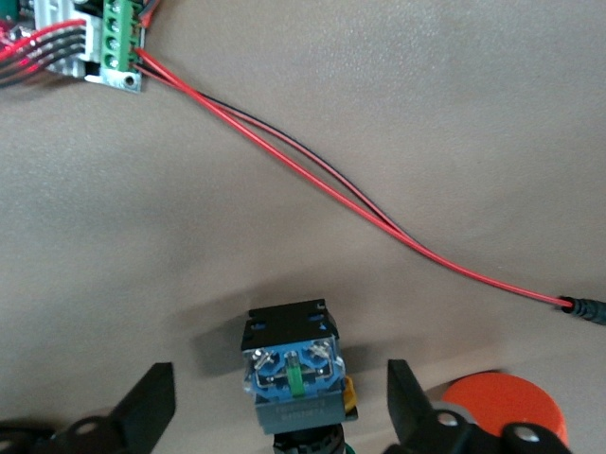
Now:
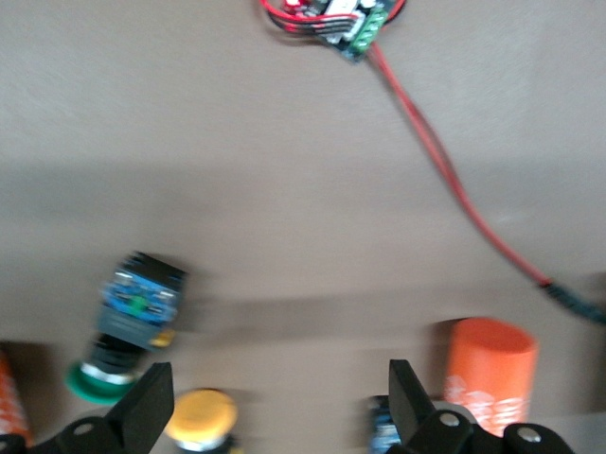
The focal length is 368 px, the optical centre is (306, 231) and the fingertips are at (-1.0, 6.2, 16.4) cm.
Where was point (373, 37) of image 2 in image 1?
[126, 47]
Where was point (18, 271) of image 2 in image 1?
out of view
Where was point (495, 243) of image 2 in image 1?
[465, 274]
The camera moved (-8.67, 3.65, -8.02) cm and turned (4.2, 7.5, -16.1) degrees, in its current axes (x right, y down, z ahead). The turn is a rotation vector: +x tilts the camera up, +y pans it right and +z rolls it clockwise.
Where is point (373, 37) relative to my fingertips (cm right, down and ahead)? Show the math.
Match in image 1: (126, 47)
Lens distortion: small
Without the rotation = (126, 47) rotated by (-4.2, -7.5, 16.1) degrees = (129, 19)
Disparity in x = 129 − 373 = -244 px
Pixels from centre = 129 − 306 = -177 px
Depth = (focal length × move right − pixels from centre × move ahead) / disparity = (368 × (-8.67) − (-177) × (-8.02)) / (-244) = (-3190.56 − 1419.54) / (-244) = -4610.1 / (-244) = 18.9 cm
Right of the camera = (x − centre x) × depth / focal length = (373 − 306) × 18.9 / 368 = 3.4 cm
Down from the camera = (y − centre y) × depth / focal length = (37 − 231) × 18.9 / 368 = -10.0 cm
Offset = (right, down, depth) − fingertips = (3.4, -10.0, 18.9) − (-1.0, 6.2, 16.4) = (4.4, -16.2, 2.5) cm
Between the fingers? no
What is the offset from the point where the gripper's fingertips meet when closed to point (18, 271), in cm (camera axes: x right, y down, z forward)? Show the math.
Match in image 1: out of view, so can't triangulate
Depth by eye ≈ 21.1 cm
Right of the camera ≈ -16.7 cm
Down from the camera ≈ 2.4 cm
Offset = (right, down, depth) − fingertips = (-16.7, 2.4, 21.1) − (-1.0, 6.2, 16.4) = (-15.7, -3.8, 4.7) cm
Between the fingers? no
